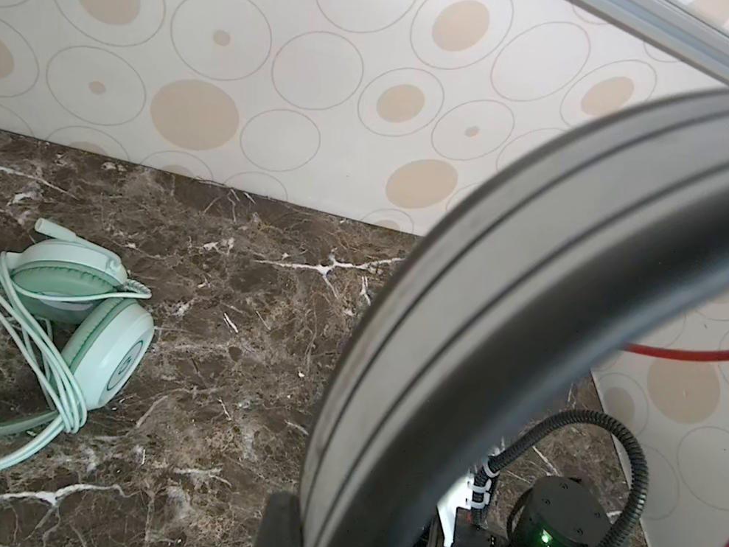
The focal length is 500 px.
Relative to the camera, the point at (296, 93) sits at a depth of 0.567m.
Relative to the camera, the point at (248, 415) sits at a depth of 0.551m.
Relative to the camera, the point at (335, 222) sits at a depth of 0.746m.
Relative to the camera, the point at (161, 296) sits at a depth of 0.555m.
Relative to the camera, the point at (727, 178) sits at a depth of 0.055m.
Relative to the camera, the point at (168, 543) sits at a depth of 0.460m.
